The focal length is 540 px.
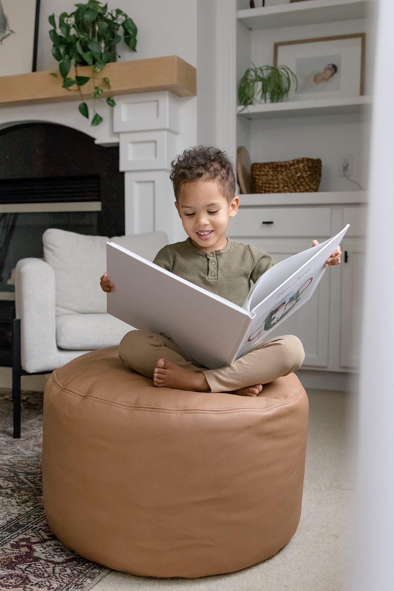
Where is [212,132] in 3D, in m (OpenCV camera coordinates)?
(0.07, -0.79, 2.64)

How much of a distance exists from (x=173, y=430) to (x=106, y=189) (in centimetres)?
194

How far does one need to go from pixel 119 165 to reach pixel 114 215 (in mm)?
248

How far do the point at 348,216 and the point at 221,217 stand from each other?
1.35 m

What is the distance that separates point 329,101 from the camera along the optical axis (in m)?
2.54

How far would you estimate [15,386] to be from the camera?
6.43 feet

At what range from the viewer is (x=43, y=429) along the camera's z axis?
119 centimetres

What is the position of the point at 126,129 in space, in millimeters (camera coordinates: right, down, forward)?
(-337, -795, 2590)

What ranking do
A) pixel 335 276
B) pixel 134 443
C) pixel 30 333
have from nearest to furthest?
pixel 134 443, pixel 30 333, pixel 335 276

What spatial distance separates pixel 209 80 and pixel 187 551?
2219 millimetres

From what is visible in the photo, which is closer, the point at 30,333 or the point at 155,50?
the point at 30,333

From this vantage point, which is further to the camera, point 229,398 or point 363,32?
point 363,32

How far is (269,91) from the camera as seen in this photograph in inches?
106

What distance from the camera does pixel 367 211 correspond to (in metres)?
0.51

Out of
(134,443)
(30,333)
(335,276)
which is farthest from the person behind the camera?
(335,276)

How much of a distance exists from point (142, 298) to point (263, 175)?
1.71m

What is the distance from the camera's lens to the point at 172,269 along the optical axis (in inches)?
54.3

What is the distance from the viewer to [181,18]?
2525 mm

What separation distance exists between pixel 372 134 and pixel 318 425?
1.73m

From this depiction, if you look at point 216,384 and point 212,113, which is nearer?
point 216,384

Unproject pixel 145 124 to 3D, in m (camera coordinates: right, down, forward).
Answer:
(-0.24, -0.80, 2.55)

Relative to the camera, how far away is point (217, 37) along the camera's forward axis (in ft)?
8.61

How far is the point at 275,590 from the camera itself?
1.04 meters
